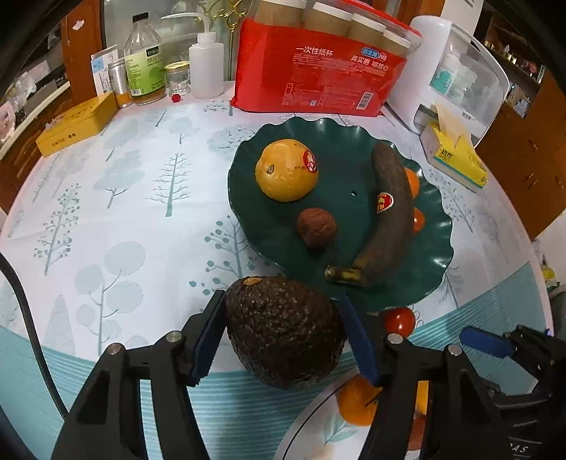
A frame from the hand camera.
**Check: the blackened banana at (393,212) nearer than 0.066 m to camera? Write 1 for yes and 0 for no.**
0

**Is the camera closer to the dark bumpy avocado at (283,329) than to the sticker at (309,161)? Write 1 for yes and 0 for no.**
1

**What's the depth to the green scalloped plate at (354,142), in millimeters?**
258

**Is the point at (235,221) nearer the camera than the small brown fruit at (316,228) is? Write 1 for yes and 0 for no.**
0

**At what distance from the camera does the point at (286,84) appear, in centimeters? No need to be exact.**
25

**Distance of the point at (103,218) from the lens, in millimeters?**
168

